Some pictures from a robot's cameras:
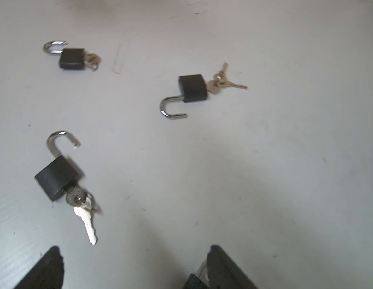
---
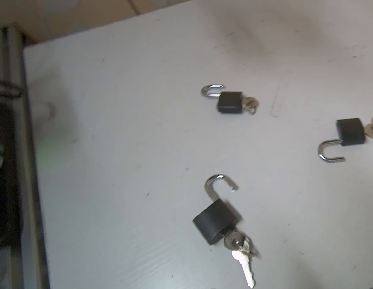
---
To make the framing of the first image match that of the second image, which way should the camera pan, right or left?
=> Left
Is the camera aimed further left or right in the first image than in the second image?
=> Right
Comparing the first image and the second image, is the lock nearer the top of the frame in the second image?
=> No
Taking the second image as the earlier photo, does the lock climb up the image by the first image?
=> Yes
